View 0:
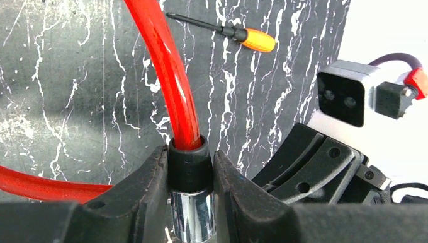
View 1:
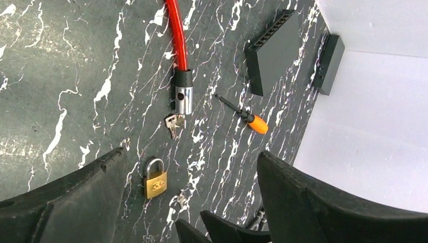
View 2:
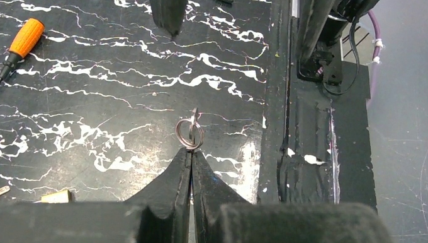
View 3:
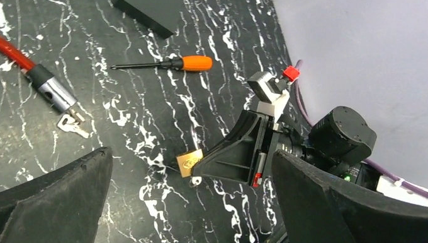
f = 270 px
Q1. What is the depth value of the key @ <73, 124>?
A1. Roughly 33.3 cm.

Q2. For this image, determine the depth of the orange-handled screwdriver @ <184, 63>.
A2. Roughly 45.9 cm.

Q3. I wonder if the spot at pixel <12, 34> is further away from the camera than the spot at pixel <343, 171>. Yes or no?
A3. No.

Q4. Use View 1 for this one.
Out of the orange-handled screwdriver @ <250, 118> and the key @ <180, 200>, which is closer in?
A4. The key.

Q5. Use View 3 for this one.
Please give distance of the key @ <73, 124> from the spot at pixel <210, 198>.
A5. Roughly 25.8 cm.

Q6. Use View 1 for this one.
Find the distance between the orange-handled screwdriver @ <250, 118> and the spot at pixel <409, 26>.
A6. Roughly 45.9 cm.

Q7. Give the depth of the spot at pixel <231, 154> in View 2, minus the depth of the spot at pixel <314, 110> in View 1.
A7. -53.7 cm.

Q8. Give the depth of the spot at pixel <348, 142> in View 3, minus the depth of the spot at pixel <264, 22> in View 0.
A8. -7.4 cm.

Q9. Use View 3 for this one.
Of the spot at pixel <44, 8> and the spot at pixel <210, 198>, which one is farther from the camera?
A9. The spot at pixel <210, 198>.

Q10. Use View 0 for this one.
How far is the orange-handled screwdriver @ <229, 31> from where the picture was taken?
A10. Roughly 35.1 cm.

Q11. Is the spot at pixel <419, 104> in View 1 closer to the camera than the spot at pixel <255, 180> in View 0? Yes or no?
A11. No.

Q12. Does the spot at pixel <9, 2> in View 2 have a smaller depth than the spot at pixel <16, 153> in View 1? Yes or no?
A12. No.

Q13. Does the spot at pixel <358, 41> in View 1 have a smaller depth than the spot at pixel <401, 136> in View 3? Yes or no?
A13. No.

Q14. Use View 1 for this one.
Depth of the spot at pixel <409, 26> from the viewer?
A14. Roughly 66.0 cm.

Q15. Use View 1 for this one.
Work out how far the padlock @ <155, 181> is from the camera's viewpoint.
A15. Roughly 37.9 cm.

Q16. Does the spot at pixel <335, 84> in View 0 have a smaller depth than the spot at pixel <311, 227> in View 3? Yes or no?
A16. No.

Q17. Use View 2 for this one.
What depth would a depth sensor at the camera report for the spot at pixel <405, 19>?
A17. Roughly 52.4 cm.

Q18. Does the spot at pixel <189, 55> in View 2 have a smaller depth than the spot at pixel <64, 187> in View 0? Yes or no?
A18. No.

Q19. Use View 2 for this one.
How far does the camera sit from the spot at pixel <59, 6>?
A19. Roughly 44.6 cm.

